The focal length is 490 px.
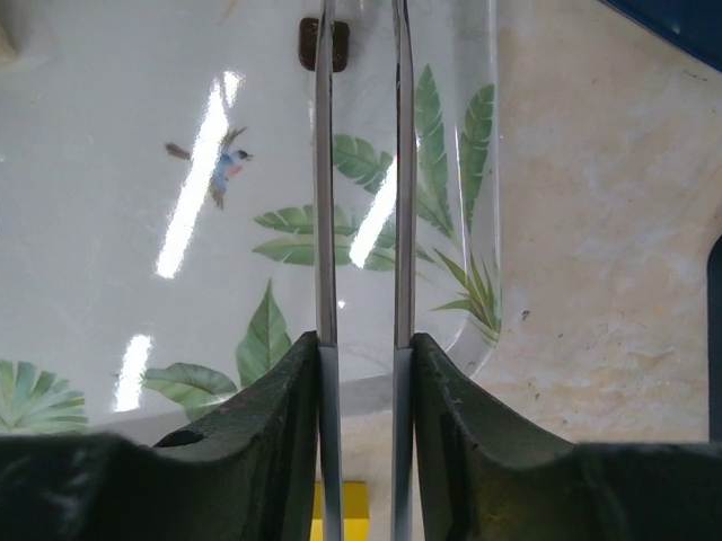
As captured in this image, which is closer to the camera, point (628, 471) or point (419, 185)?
point (628, 471)

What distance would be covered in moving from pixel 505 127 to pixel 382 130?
53 mm

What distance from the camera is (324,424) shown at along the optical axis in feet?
0.390

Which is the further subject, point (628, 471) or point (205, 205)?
point (205, 205)

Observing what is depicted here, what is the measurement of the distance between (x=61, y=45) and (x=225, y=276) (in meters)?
0.102

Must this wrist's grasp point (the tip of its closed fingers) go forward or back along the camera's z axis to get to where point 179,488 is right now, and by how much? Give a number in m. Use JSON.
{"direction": "back", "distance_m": 0.106}

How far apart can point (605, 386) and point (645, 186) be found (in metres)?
0.117

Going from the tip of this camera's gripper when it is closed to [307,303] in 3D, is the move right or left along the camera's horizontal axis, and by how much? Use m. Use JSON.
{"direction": "left", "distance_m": 0.027}

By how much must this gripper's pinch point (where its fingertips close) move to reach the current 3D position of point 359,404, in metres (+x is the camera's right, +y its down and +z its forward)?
(-0.003, 0.045, 0.094)

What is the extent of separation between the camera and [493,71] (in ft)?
0.576

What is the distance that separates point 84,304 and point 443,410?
18.8 cm

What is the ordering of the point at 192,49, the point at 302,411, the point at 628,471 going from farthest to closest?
the point at 192,49 > the point at 302,411 > the point at 628,471

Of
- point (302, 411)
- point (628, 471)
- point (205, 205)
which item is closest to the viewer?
point (628, 471)

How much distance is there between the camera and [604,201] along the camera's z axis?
221mm

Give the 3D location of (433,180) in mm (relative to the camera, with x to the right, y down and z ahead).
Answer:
(31, -38, 206)

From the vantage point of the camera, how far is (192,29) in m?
0.174

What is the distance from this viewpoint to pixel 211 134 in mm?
190

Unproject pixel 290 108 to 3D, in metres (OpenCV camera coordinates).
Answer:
(-0.027, -0.062, 0.189)

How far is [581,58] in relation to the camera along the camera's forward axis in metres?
0.193

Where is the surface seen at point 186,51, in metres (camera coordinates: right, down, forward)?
(-0.062, -0.079, 0.177)

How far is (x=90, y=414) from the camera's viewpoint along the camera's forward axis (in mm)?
245

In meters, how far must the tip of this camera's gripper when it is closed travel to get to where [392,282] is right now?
0.080

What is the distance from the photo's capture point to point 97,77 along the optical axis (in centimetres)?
17.8

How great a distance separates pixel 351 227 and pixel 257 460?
0.157 meters

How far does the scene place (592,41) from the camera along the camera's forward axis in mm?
190

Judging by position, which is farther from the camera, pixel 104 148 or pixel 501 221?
pixel 501 221

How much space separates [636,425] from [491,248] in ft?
0.561
